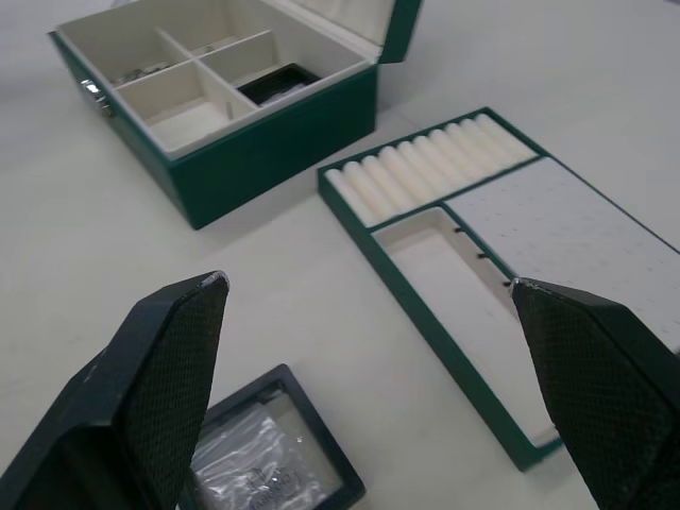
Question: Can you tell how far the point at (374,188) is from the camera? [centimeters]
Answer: Roughly 28.4 centimeters.

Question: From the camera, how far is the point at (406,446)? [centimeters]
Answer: Roughly 19.9 centimeters.

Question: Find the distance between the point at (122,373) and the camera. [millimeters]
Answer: Roughly 59 millimeters.

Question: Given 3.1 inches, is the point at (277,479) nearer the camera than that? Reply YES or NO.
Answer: NO.

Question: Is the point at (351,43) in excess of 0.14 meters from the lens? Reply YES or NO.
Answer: YES.

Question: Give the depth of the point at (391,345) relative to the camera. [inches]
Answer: Roughly 9.1 inches.

